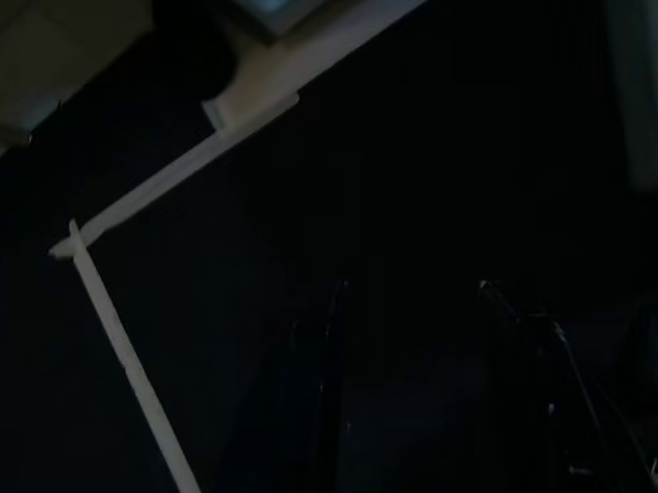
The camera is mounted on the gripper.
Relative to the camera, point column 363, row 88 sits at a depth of 20.6 in.
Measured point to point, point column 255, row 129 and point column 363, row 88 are 4.6 in apart.
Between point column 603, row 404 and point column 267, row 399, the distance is 1.7 in.
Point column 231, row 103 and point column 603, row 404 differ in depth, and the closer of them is point column 603, row 404.
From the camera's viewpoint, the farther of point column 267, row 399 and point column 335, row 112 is point column 335, row 112.
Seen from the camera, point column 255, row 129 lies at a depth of 21.9 in.
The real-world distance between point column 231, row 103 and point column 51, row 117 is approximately 9.1 in.
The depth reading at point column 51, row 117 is 25.3 in.
